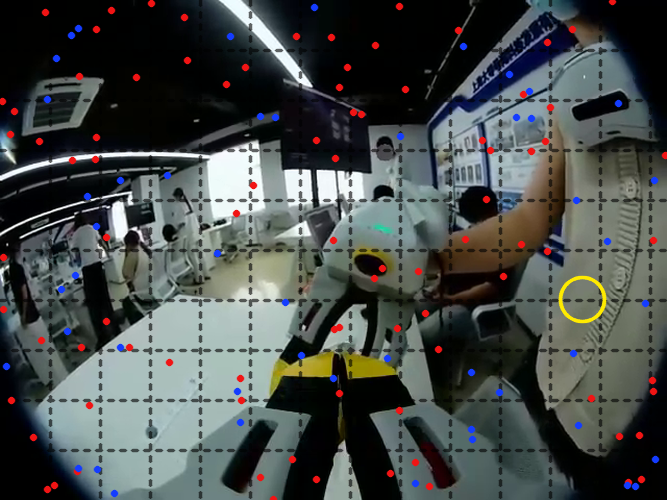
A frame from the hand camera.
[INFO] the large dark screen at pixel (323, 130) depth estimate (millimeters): 801
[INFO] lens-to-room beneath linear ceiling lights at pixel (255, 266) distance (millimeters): 3975
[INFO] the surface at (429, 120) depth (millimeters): 3745
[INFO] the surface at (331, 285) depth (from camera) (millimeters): 177
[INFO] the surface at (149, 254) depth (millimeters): 1610
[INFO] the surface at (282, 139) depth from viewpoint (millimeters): 656
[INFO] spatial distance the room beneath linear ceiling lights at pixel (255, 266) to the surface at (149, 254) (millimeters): 2402
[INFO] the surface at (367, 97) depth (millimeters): 3121
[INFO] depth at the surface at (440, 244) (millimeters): 145
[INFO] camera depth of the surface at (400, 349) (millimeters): 158
